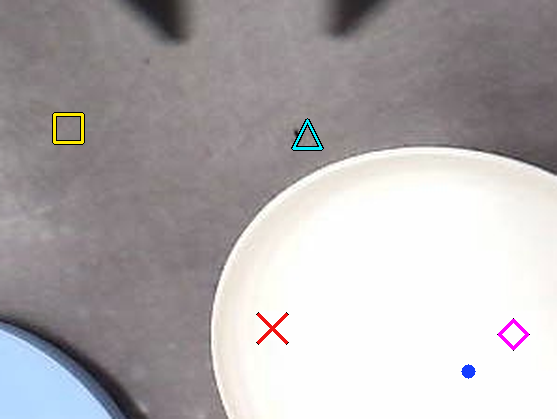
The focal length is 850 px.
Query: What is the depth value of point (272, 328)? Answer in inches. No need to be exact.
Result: Maybe 15 inches.
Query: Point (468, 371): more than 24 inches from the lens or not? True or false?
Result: false
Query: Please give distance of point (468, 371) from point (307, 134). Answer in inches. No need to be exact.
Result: 5 inches
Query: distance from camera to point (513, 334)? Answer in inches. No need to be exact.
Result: 14 inches from the camera.
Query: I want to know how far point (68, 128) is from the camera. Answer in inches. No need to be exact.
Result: I'd say 16 inches.
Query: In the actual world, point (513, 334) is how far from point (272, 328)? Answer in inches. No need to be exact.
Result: Estimated: 4 inches.
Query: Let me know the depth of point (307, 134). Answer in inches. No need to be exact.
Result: It's roughly 14 inches from the lens.
